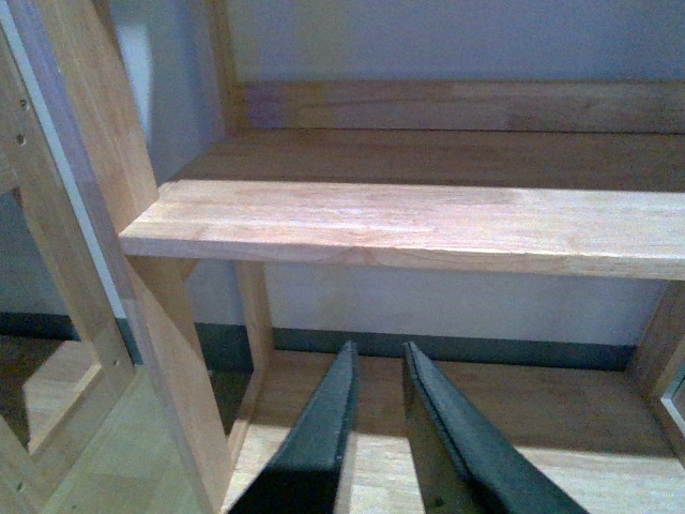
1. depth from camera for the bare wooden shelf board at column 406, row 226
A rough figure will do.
~0.31 m
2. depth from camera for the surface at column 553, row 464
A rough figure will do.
~0.59 m
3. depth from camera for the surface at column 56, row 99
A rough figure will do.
~0.27 m
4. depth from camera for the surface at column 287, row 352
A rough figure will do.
~0.78 m
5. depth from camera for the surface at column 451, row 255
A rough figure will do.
~0.29 m
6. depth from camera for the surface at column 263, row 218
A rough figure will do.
~0.33 m
